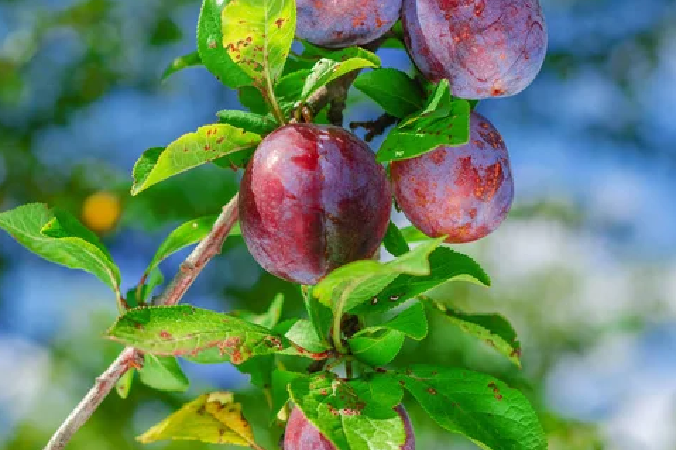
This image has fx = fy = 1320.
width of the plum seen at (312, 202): 2 inches
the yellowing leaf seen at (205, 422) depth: 18 inches
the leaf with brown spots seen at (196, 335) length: 2 inches
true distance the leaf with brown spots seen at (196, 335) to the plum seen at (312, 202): 2 inches
